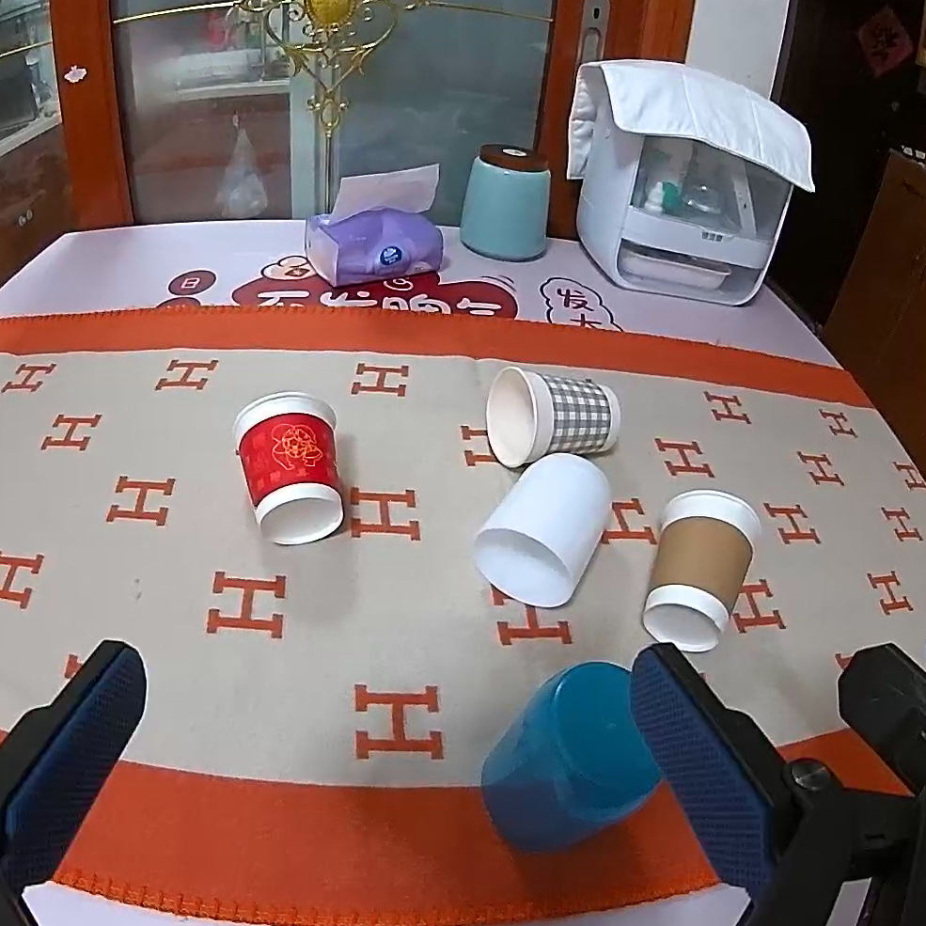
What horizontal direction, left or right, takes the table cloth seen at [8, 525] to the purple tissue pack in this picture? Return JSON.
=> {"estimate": "right"}
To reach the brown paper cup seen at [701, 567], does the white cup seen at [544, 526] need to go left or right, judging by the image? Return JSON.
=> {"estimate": "right"}
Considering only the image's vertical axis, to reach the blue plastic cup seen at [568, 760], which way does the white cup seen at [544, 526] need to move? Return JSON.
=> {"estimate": "down"}
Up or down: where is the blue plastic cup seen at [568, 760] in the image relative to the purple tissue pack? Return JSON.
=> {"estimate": "down"}
